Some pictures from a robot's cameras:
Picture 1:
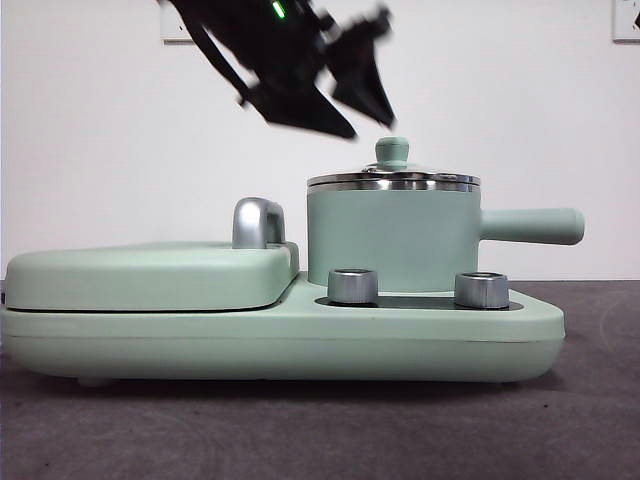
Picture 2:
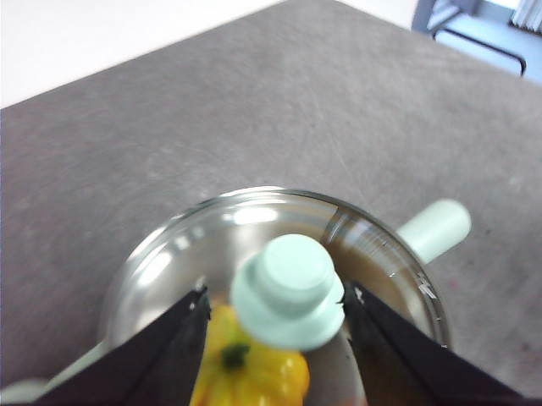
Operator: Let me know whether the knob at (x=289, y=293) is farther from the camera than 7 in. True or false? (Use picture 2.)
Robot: false
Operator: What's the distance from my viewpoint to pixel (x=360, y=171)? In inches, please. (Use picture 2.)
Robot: 18.2 in
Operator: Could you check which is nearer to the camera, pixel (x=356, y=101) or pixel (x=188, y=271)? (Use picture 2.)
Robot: pixel (x=188, y=271)
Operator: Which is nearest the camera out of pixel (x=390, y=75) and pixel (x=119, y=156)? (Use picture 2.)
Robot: pixel (x=119, y=156)
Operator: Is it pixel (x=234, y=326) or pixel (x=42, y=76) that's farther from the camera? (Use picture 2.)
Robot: pixel (x=42, y=76)
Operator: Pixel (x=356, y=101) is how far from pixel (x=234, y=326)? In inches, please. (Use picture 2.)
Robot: 17.6 in
